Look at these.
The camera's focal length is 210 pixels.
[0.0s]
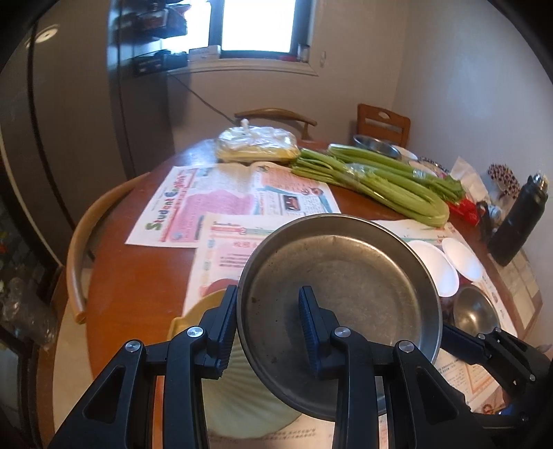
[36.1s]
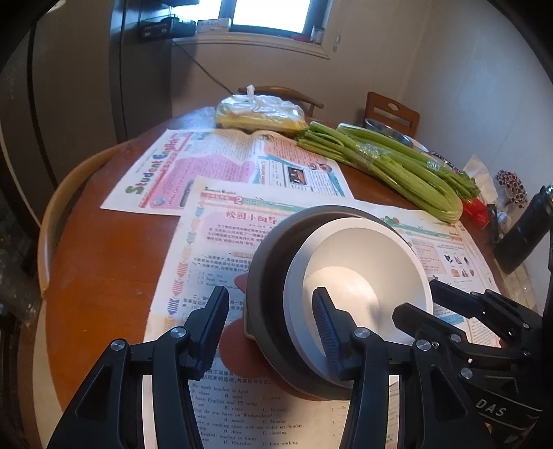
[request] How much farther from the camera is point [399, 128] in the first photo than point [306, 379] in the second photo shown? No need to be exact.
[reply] 41 inches.
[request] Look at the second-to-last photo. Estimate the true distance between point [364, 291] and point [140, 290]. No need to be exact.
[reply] About 10 inches.
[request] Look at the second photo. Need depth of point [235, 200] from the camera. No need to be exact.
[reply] About 11 inches.
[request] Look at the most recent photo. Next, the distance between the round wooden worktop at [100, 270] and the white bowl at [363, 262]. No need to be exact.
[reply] About 10 inches.
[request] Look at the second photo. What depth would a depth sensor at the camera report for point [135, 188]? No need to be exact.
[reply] About 10 inches.
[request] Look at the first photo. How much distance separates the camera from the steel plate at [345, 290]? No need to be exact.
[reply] About 5 inches.
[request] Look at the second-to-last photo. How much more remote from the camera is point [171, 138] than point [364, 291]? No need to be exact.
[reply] About 39 inches.
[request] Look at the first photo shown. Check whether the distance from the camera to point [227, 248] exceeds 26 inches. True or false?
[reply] False.
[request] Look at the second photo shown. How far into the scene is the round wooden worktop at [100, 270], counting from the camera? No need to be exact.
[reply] About 7 inches.
